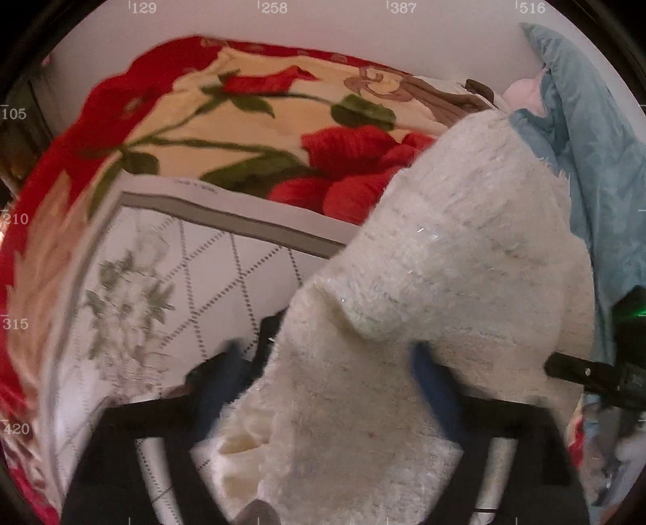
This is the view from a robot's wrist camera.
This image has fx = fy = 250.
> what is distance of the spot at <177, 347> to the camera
0.202 m
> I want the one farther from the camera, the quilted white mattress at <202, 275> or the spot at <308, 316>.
the quilted white mattress at <202, 275>
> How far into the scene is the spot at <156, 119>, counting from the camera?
0.309 m
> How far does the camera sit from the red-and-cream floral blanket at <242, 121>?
0.330 m
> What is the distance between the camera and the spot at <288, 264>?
0.256 m
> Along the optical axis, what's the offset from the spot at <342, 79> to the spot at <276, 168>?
-0.125 m
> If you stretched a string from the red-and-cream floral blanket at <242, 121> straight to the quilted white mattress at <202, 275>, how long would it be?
0.263 m
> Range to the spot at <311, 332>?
0.112 m
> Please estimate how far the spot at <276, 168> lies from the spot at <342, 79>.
0.332 m
